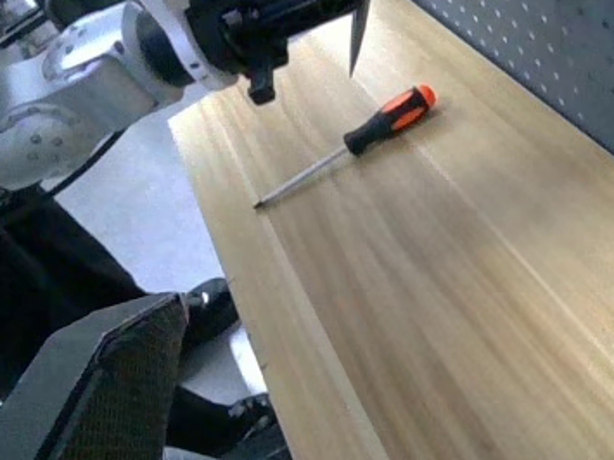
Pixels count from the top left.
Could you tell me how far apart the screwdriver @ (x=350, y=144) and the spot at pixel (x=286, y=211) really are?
around 3.1 inches

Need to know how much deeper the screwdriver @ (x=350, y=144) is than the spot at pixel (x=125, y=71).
around 7.3 inches

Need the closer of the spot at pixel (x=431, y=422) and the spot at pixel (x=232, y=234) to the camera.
the spot at pixel (x=431, y=422)

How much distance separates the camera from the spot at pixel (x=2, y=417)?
around 2.7 inches

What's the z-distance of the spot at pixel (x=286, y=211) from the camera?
around 23.2 inches

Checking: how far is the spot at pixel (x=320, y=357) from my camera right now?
around 18.4 inches

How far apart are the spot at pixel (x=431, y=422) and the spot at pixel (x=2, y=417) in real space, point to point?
around 14.1 inches

